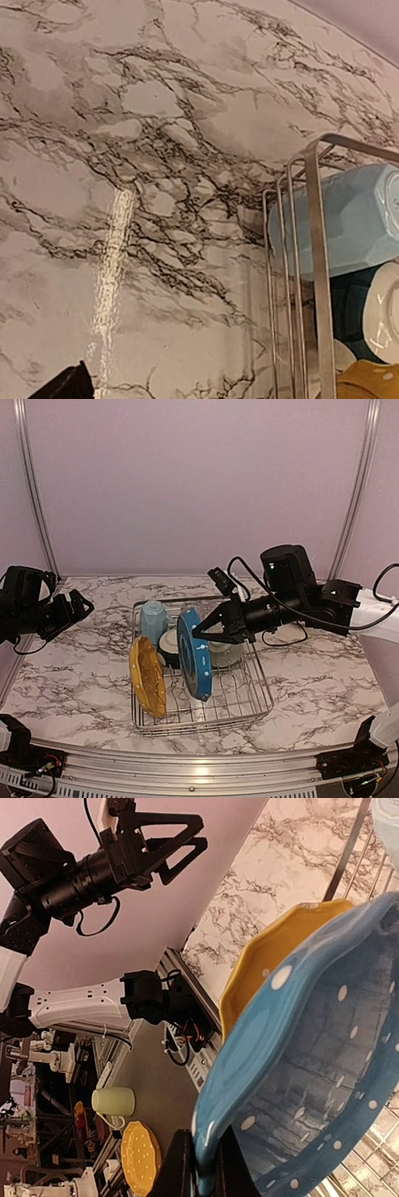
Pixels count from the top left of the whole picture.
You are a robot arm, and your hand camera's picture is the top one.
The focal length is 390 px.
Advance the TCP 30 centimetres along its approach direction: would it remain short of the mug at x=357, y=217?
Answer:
Nope
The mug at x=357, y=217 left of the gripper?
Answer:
Nope
